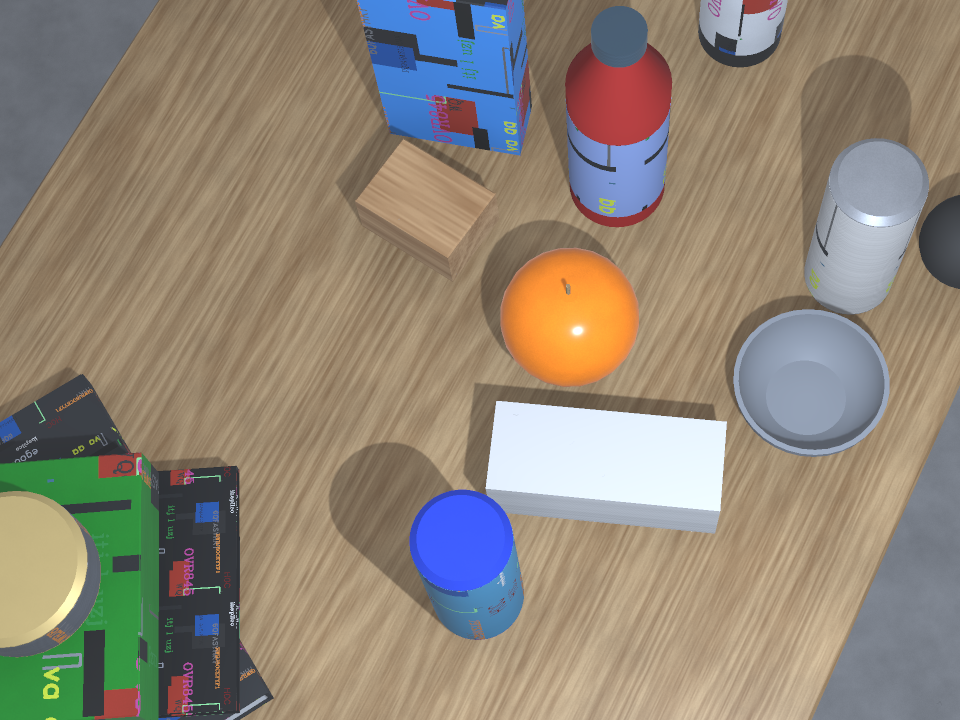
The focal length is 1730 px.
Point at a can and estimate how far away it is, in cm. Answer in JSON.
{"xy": [468, 563], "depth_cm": 87.1}
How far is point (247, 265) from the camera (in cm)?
108.4
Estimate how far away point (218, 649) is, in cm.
97.0
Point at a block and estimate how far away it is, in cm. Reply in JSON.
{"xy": [428, 209], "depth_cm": 104.7}
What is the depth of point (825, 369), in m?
1.030
